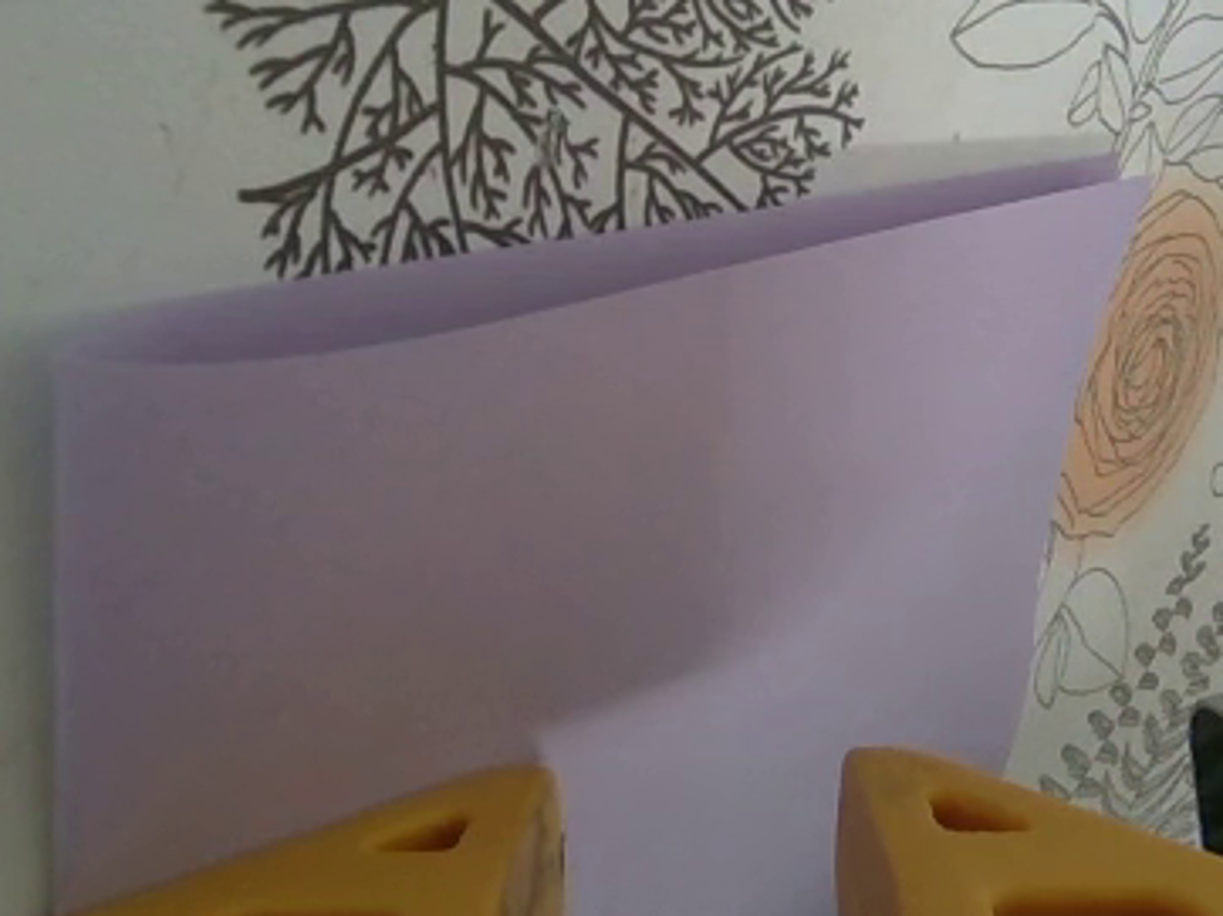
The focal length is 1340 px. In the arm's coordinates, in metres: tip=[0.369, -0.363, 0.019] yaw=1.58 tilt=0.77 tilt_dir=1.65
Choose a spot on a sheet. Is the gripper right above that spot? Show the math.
Sheet: at (586, 495)
Where the gripper would land: (627, 772)
Gap right in the image ≈ -0.003 m
Gap up in the image ≈ 0.025 m
Image right, in the arm's axes = (cos(yaw), sin(yaw)) = (cos(1.58), sin(1.58)) = (-0.009, 1.000)
Image up, in the arm's axes = (-sin(yaw), cos(yaw)) = (-1.000, -0.009)
Move = gap right · image right + gap up · image up = -0.003 · (-0.009, 1.000) + 0.025 · (-1.000, -0.009) = (-0.025, -0.003) m
Target = tip + move = (0.369, -0.363) + (-0.025, -0.003) = (0.344, -0.366) m
Distance to move = √((-0.025)² + (-0.003)²) = 0.025 m
Lined up (within 0.02 m)? 0.025 ≥ 0.02, so no
